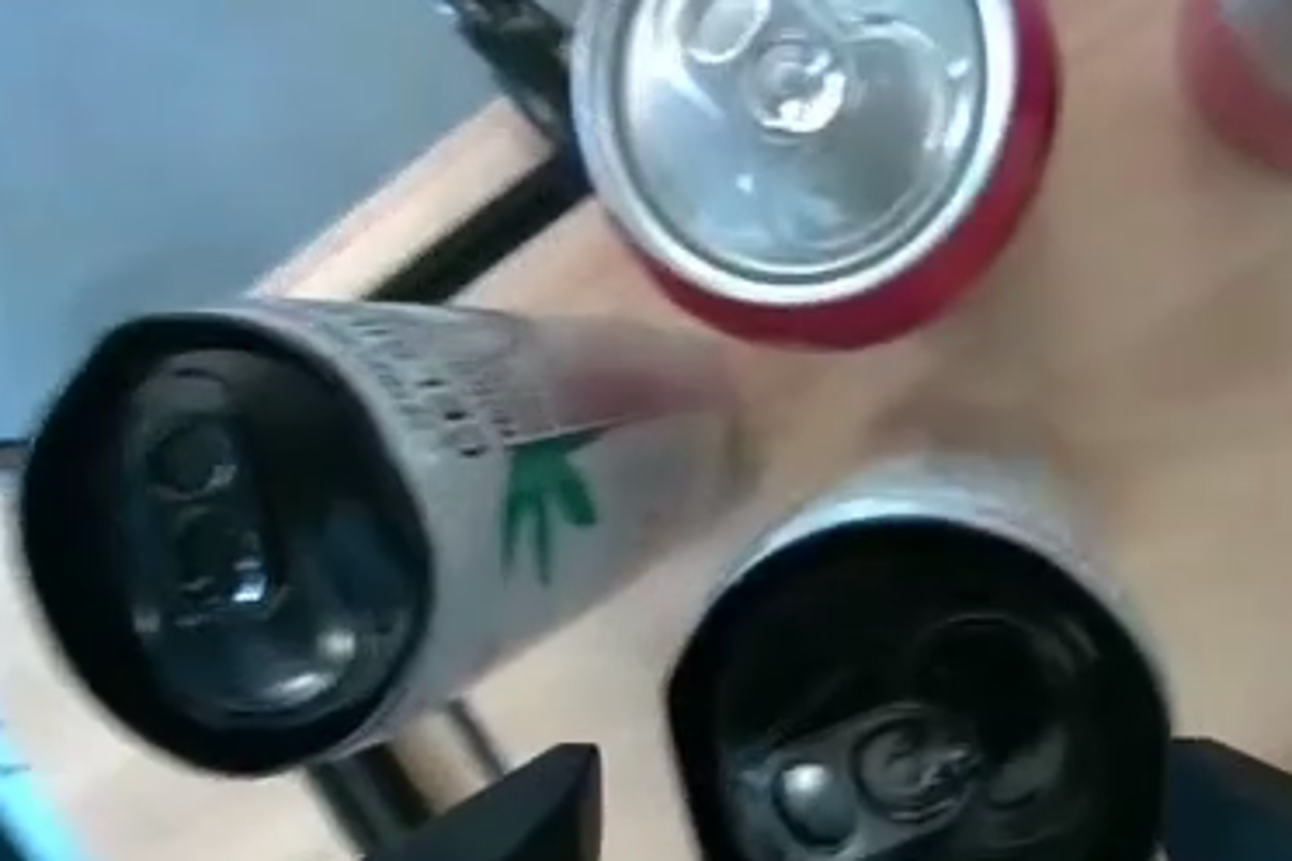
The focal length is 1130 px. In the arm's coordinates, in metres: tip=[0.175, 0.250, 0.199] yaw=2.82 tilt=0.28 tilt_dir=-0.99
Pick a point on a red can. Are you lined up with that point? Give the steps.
Red can: at (817, 102)
Spot straight below the gripper: (902, 773)
Gap right in the image ≈ -0.015 m
Gap up in the image ≈ 0.073 m
Image right, in the arm's axes = (cos(yaw), sin(yaw)) = (cos(2.82), sin(2.82)) = (-0.949, 0.316)
Image up, in the arm's axes = (-sin(yaw), cos(yaw)) = (-0.316, -0.949)
Move = gap right * image right + gap up * image up = -0.015 * (-0.949, 0.316) + 0.073 * (-0.316, -0.949) = (-0.009, -0.074) m
Goal = tip + move = (0.175, 0.250) + (-0.009, -0.074) = (0.166, 0.176) m
Distance to move = sqrt((-0.009)^2 + (-0.074)^2) = 0.075 m
Lined up (within 0.02 m)? 0.075 >= 0.02, so no
